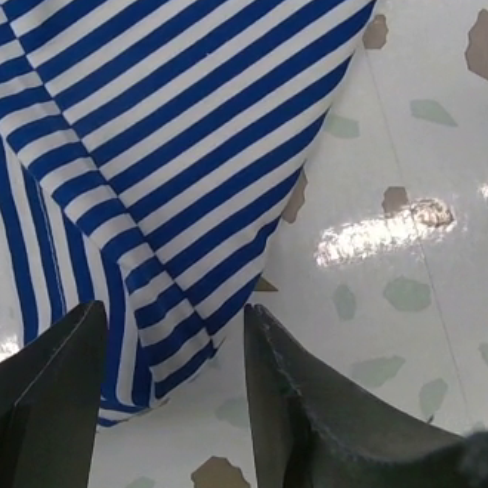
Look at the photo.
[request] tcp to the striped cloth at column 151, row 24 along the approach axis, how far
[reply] 0.078 m in the pointing direction.
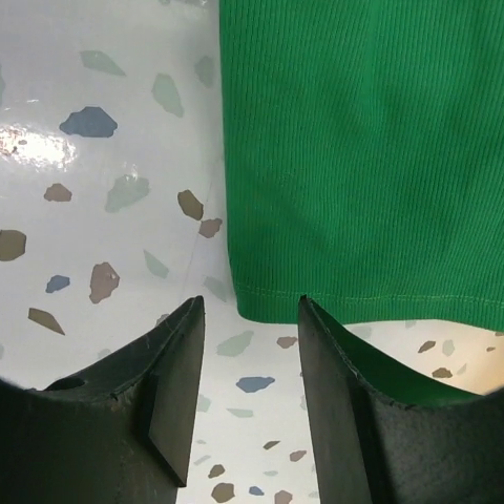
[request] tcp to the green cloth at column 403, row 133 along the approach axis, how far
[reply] 0.048 m in the pointing direction.
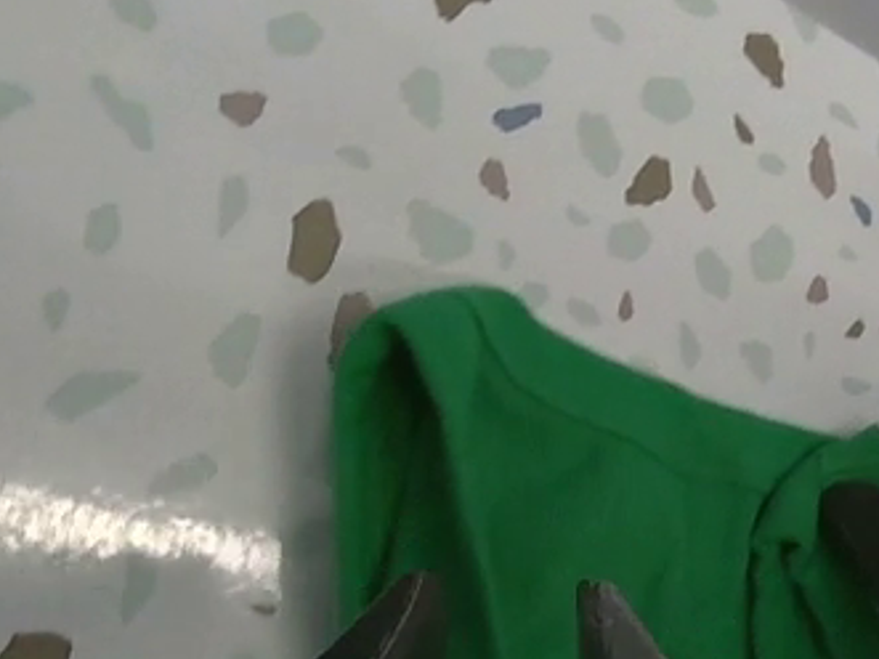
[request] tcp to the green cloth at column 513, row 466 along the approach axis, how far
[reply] 0.087 m in the pointing direction.
